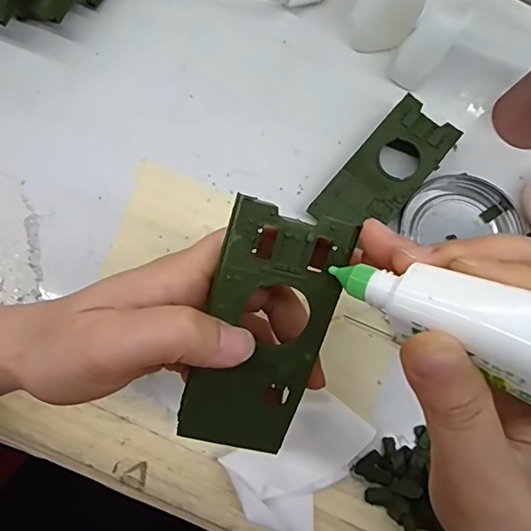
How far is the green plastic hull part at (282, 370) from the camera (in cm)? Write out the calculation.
Edges: (297, 219), (228, 446)
True size ≈ 9.3 cm
Size in pixels = √((297 - 228)² + (446 - 219)²) = 237 px
Focal length ≈ 480 px
Depth = focal length · true size / size in pixels = 480 · 9.3 / 237 = 18.8 cm
